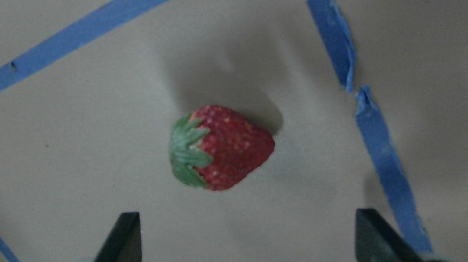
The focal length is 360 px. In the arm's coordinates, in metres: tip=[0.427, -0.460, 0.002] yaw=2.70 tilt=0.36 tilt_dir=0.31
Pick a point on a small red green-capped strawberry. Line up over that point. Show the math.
Small red green-capped strawberry: at (218, 147)
Spot straight below the gripper: (249, 208)
Gap right in the image ≈ -0.008 m
Gap up in the image ≈ 0.043 m
Image right, in the arm's axes = (cos(yaw), sin(yaw)) = (cos(2.70), sin(2.70)) = (-0.904, 0.427)
Image up, in the arm's axes = (-sin(yaw), cos(yaw)) = (-0.427, -0.904)
Move = gap right · image right + gap up · image up = -0.008 · (-0.904, 0.427) + 0.043 · (-0.427, -0.904) = (-0.011, -0.042) m
New position = tip + move = (0.427, -0.460) + (-0.011, -0.042) = (0.416, -0.502) m
Length of the move = √((-0.011)² + (-0.042)²) = 0.043 m
Lined up before moving (within 0.02 m)? 0.043 ≥ 0.02, so no
